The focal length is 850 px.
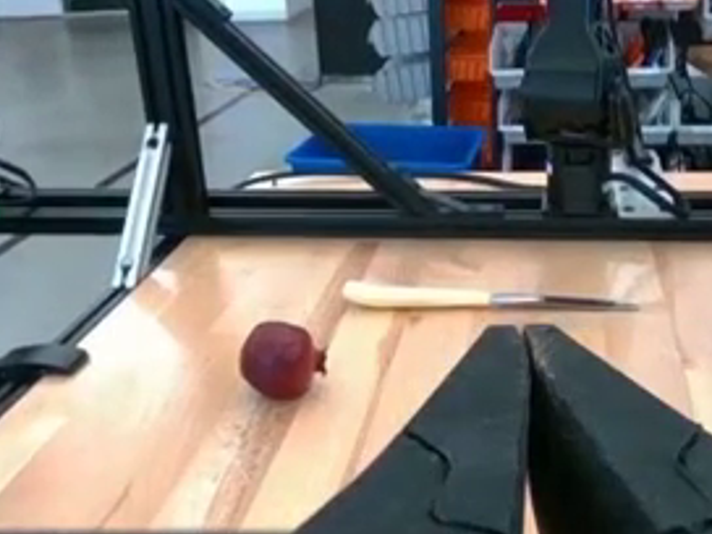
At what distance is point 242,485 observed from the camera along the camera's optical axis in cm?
46.4

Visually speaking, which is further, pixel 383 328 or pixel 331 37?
pixel 331 37

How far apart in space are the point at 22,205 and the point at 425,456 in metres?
0.861

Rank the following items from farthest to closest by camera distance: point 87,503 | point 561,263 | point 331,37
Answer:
point 331,37 > point 561,263 > point 87,503

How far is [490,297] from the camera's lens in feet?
2.055

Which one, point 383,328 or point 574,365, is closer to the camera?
point 574,365

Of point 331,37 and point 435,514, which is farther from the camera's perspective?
point 331,37

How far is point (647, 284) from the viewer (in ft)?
2.091

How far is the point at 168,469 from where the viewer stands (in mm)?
485

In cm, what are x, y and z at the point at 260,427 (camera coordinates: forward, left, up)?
(51.3, 5.5, -9.4)

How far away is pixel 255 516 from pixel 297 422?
80 mm

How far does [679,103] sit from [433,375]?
1.877 metres

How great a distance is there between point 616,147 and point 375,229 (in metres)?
0.224

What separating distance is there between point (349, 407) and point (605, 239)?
31.4cm

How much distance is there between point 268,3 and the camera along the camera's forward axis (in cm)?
521.5

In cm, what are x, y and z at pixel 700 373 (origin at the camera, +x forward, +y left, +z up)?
(51.9, -21.8, -6.7)

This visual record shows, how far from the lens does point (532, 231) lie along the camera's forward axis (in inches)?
28.79

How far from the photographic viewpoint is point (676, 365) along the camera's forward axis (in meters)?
0.531

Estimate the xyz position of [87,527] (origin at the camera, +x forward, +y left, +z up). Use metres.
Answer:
(0.446, 0.133, -0.130)

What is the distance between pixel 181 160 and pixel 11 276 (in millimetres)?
2299

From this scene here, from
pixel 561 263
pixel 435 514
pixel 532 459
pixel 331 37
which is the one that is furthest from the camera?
pixel 331 37

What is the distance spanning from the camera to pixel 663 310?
59.6cm

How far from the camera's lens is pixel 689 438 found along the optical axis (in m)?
0.071
